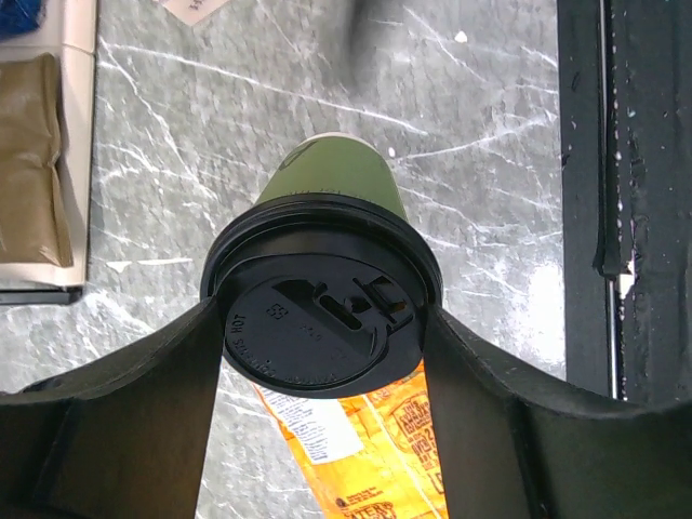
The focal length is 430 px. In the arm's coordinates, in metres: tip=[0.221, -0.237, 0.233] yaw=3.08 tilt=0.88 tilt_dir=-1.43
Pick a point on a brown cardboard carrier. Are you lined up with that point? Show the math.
Brown cardboard carrier: pixel (66, 35)
Spot straight below the gripper: (327, 312)
Gap right in the image ≈ -0.312 m
Gap up in the image ≈ 0.222 m
Image right, in the arm's axes = (cos(yaw), sin(yaw)) = (cos(3.08), sin(3.08)) = (-0.998, 0.062)
Image up, in the arm's axes = (-sin(yaw), cos(yaw)) = (-0.062, -0.998)
Move = gap right × image right + gap up × image up = -0.312 × (-0.998, 0.062) + 0.222 × (-0.062, -0.998) = (0.298, -0.241) m
Goal = tip + move = (0.221, -0.237) + (0.298, -0.241) = (0.519, -0.478) m
Distance to move = √(0.298² + (-0.241)²) = 0.383 m
Lined up (within 0.02 m)? 0.383 ≥ 0.02, so no
